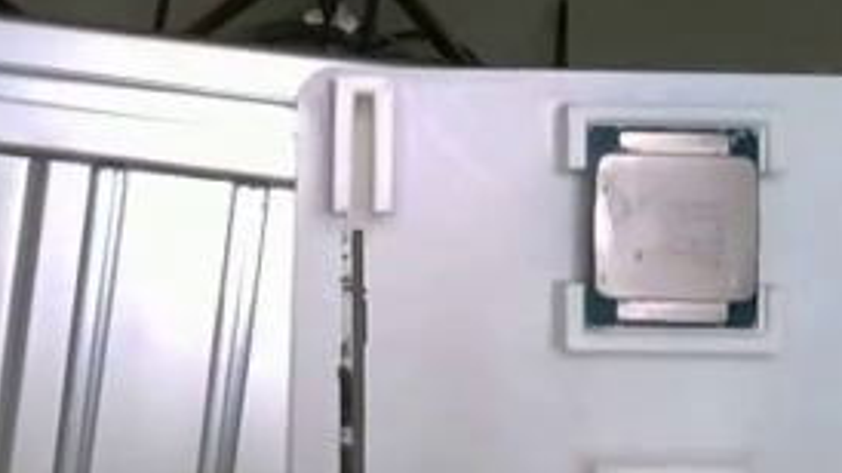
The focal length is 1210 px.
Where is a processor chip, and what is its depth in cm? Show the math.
Pixel: (674, 188)
Edge pixels: (672, 130), (672, 324)
Size in pixels = 324 − 130 = 194 px
Physical size ≈ 5.1 cm
Depth = focal length × physical size ÷ size in pixels = 1210 × 5.1 ÷ 194 = 31.8 cm
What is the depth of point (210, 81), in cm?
33.7
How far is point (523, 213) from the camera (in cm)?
32.7
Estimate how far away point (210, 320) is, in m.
0.336
